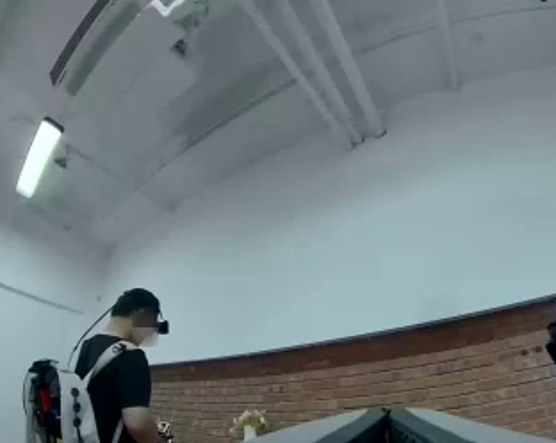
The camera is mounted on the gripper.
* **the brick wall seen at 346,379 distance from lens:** 4.1 ft
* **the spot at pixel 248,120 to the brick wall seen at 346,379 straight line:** 6.8 ft
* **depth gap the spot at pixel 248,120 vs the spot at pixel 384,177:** 2.2 ft
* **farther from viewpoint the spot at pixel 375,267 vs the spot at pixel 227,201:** the spot at pixel 227,201
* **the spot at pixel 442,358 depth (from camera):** 3.3 ft
